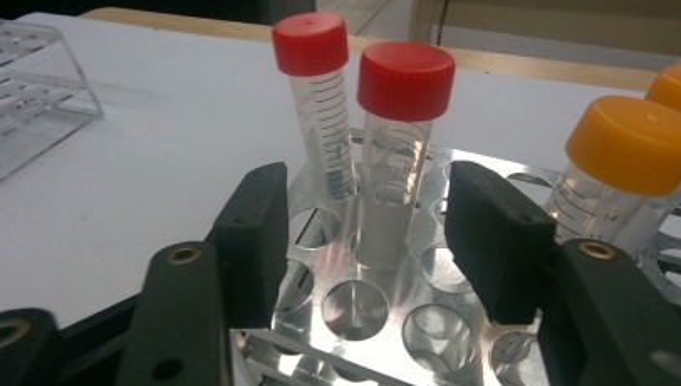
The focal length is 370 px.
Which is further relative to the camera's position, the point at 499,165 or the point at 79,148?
the point at 79,148

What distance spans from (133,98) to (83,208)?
0.142 metres

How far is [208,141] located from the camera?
11.20 inches

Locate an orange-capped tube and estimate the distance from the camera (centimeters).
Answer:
(624,151), 6.7 centimeters

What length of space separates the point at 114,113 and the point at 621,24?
59.06 inches

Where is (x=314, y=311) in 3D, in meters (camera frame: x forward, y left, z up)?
(0.102, 0.007, -0.033)

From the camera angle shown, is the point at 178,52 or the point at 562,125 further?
the point at 178,52

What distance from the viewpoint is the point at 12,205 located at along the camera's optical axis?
0.236m

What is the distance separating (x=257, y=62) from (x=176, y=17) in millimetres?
254

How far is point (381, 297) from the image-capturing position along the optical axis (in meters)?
0.104

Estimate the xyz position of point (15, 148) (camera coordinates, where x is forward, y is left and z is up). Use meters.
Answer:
(0.270, 0.241, 0.033)

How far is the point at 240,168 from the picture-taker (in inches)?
10.25

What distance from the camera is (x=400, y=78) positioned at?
0.073 m

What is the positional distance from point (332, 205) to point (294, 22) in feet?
0.199

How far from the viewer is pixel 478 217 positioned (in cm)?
8.1

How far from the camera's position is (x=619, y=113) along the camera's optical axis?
0.071m

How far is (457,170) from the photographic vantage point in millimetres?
90

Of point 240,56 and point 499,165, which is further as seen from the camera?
point 240,56
